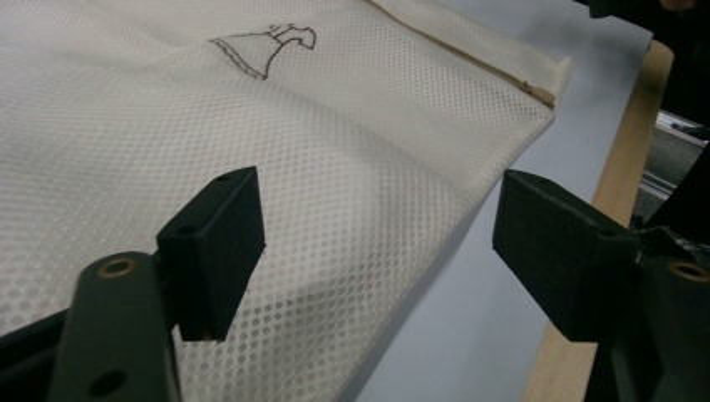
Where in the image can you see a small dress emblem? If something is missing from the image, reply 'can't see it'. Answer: (267, 44)
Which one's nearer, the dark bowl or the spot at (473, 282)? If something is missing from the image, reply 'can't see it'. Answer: can't see it
